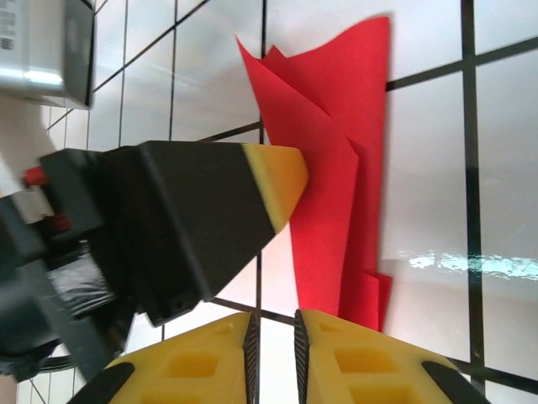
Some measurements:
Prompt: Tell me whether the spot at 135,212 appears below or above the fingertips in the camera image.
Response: above

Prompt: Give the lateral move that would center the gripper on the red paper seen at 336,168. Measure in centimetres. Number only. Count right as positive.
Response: 2.7

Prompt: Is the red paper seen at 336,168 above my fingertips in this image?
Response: yes

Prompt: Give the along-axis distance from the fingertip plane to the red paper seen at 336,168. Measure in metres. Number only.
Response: 0.066

